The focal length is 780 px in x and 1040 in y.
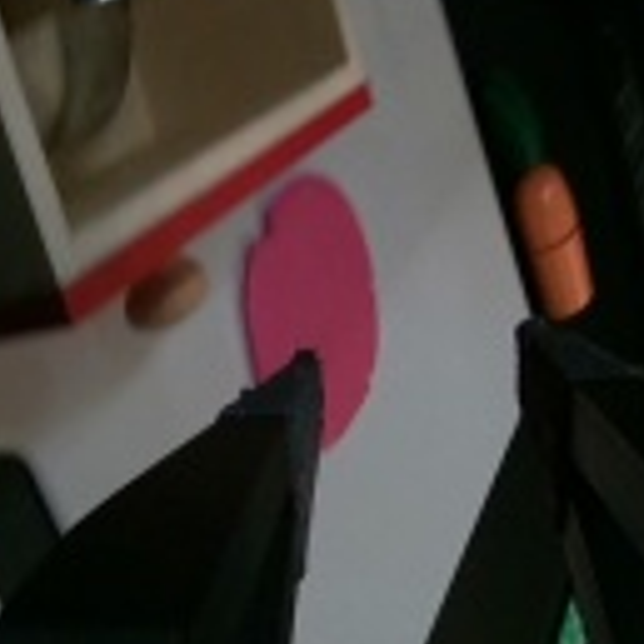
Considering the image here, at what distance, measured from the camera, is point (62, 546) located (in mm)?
89

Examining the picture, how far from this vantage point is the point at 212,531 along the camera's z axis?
89 millimetres

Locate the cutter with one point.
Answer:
(77, 32)

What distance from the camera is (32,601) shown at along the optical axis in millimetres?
80

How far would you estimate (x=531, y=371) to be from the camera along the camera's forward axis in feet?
0.44

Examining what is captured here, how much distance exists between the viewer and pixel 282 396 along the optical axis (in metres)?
0.12

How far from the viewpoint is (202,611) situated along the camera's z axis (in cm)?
7.7

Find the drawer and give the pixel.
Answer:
(127,217)

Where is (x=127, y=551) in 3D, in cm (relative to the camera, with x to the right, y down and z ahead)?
(-2.0, 1.8, 8.6)

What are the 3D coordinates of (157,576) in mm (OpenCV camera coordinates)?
(-16, 19, 81)

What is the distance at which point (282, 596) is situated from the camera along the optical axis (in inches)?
4.73

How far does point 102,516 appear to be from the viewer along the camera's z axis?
94 millimetres
